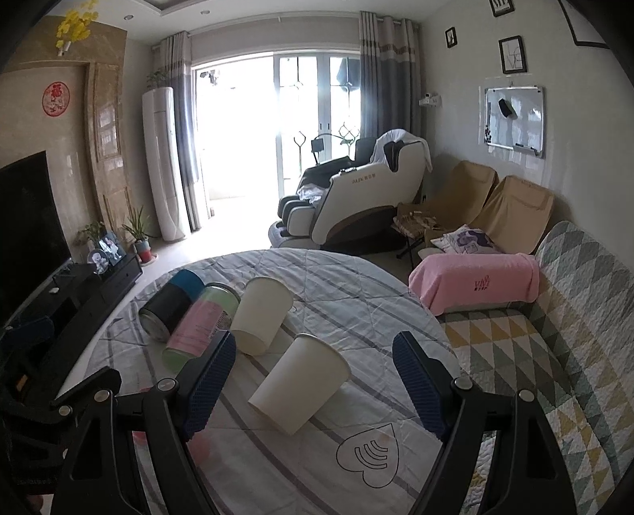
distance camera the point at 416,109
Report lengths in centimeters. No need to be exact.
Its depth is about 218 cm.
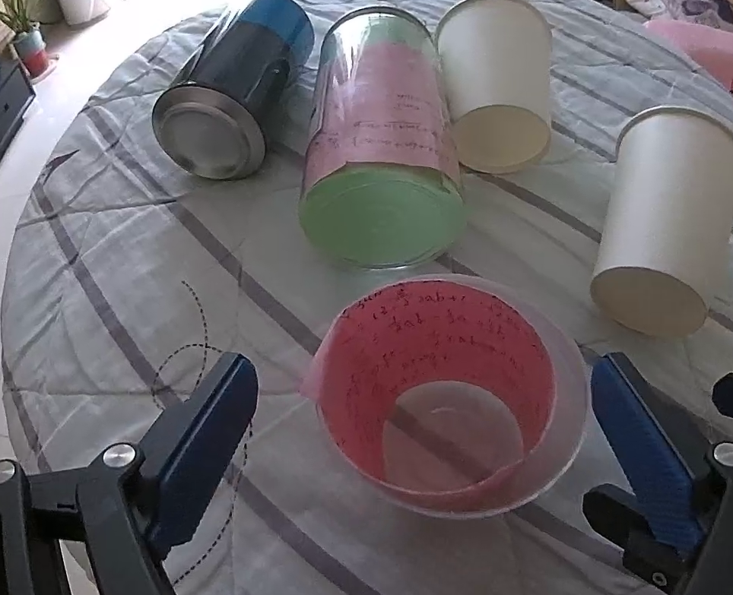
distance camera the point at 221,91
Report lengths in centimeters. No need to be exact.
Its depth is about 19 cm.
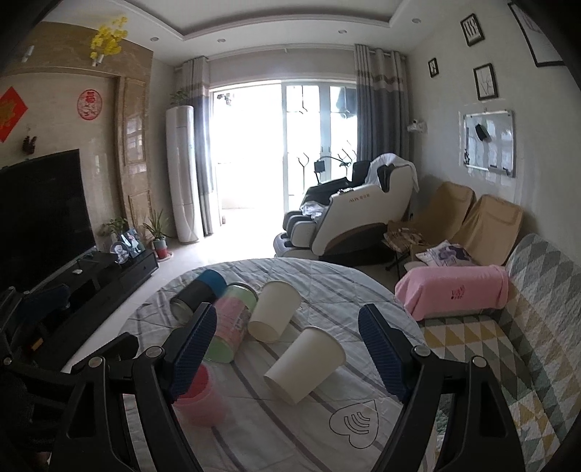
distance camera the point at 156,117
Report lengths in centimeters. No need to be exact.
Its depth is about 201 cm.
